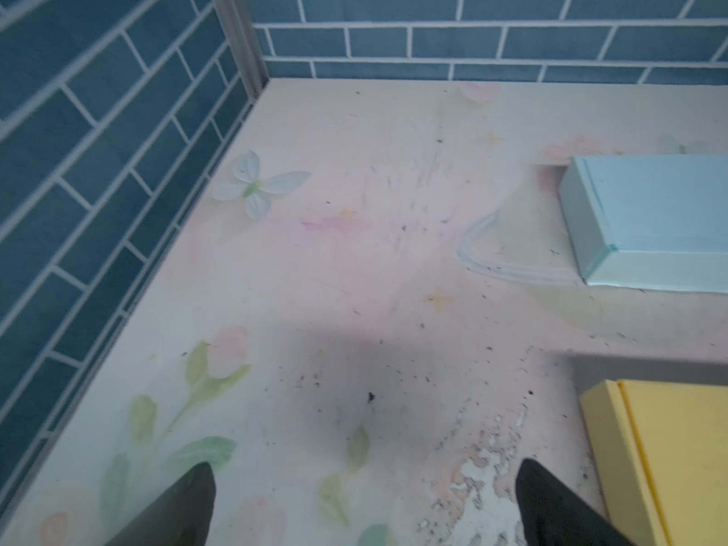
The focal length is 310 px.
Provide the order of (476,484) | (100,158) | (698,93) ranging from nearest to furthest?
(476,484), (100,158), (698,93)

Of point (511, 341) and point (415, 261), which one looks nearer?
point (511, 341)

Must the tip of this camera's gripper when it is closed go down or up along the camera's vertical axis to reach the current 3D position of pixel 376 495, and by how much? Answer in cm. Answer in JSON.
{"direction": "down", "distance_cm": 8.6}

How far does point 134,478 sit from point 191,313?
0.432 ft

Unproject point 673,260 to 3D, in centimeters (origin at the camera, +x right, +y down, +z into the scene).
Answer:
(23.7, -0.8, 23.8)

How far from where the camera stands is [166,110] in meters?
0.392

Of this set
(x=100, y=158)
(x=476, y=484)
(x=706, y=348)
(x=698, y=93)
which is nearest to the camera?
(x=476, y=484)

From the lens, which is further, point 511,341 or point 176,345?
point 176,345

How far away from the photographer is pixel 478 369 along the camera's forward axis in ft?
0.791

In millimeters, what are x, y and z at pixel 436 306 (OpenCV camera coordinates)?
(64, 30, 274)

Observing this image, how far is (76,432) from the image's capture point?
24.5 centimetres

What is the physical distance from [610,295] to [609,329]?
3.2 cm

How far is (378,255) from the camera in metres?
0.310

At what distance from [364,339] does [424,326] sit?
5.3 cm

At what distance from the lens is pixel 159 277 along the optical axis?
0.323 metres

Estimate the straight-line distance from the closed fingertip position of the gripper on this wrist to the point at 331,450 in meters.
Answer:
0.148

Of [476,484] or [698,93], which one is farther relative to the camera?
[698,93]

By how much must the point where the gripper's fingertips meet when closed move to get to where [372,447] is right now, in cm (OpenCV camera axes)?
(0.8, 6.3, 12.8)

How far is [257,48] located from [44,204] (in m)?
0.383

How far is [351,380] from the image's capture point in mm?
246

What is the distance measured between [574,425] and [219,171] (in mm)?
450

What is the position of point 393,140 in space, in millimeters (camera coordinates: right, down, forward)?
(37, -155, 404)

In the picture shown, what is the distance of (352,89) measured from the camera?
475 millimetres

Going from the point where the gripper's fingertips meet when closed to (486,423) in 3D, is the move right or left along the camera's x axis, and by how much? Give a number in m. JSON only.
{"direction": "right", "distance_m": 0.092}

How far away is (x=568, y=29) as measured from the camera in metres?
0.419

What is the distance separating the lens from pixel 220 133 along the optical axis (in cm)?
49.5

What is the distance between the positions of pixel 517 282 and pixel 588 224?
0.237ft
